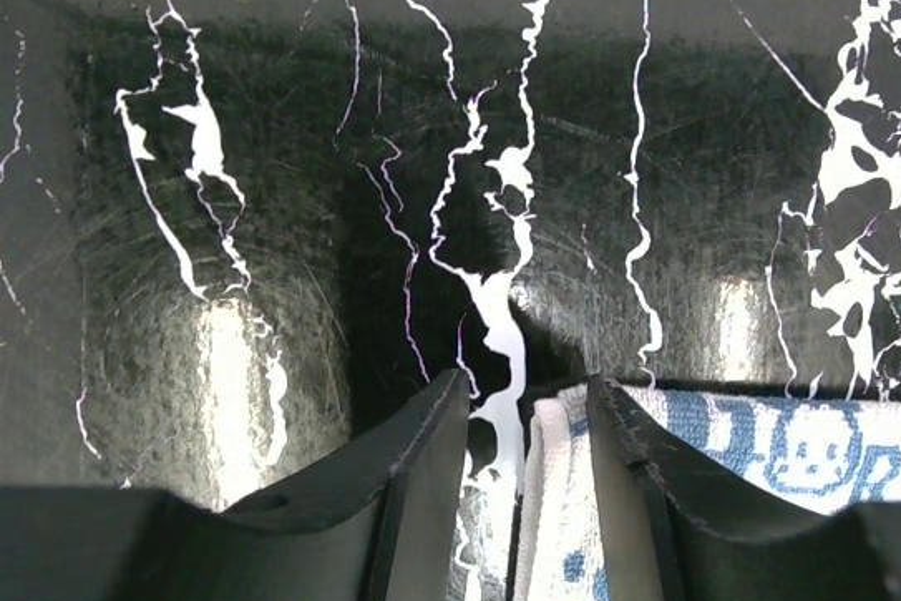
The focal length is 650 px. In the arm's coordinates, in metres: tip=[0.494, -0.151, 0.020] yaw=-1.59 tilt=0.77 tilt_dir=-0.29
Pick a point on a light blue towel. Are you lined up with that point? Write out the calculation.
Light blue towel: at (823, 454)
Going straight down, the gripper lands at: (517, 385)
Error right in the image ≈ 0.075 m
Error up in the image ≈ -0.018 m
Image right, in the arm's axes = (cos(yaw), sin(yaw)) = (cos(-1.59), sin(-1.59)) = (-0.019, -1.000)
Image up, in the arm's axes = (-sin(yaw), cos(yaw)) = (1.000, -0.019)
Move = error right × image right + error up × image up = 0.075 × (-0.019, -1.000) + (-0.018) × (1.000, -0.019) = (-0.019, -0.075) m
Goal = tip + move = (0.494, -0.151) + (-0.019, -0.075) = (0.475, -0.226) m
Length of the move = √((-0.019)² + (-0.075)²) = 0.077 m
Lined up (within 0.02 m)? 0.077 ≥ 0.02, so no
